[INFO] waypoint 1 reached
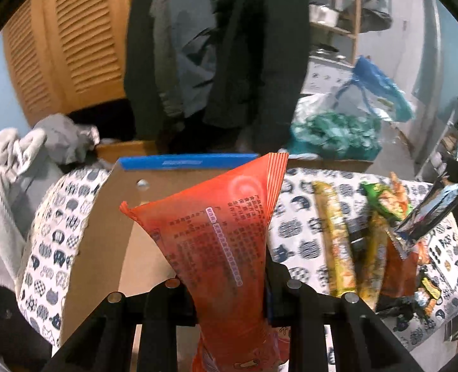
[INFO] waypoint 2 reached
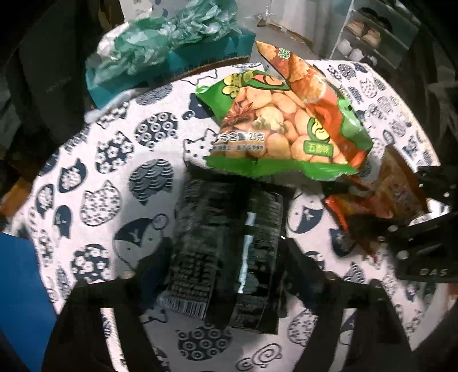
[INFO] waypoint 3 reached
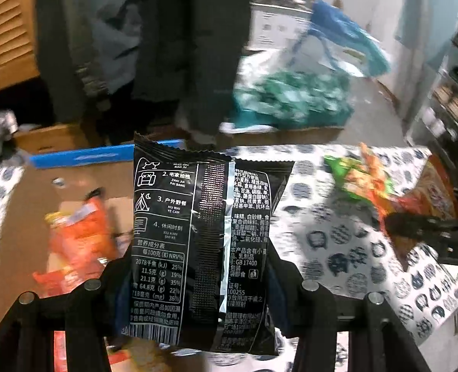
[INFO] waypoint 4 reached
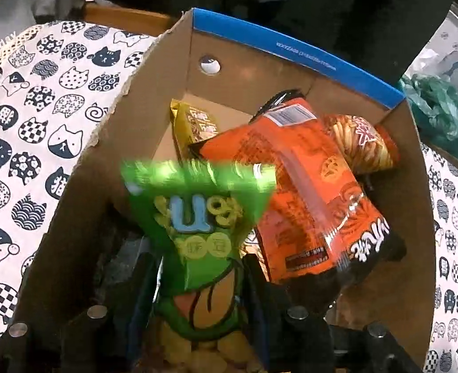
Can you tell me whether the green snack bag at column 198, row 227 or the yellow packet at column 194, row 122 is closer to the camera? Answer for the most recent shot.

green snack bag

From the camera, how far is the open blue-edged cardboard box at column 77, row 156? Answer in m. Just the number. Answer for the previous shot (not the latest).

0.258

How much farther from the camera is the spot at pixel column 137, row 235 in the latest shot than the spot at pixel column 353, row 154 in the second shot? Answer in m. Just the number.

0.063

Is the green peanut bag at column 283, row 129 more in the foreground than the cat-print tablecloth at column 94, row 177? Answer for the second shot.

Yes

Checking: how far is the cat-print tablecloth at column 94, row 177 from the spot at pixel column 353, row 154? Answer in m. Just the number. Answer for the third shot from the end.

0.204

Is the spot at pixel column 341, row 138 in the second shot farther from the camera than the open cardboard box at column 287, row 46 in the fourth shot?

No

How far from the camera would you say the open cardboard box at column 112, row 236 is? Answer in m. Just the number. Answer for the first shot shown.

0.255

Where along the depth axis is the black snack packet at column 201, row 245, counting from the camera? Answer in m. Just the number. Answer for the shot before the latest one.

0.092

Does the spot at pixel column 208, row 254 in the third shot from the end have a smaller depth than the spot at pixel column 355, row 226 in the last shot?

Yes

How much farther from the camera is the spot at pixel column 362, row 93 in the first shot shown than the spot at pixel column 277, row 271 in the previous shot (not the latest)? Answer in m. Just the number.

0.319

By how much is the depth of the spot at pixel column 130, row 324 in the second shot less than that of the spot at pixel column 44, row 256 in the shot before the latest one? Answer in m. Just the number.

0.214

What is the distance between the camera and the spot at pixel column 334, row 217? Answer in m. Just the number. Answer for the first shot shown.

0.289

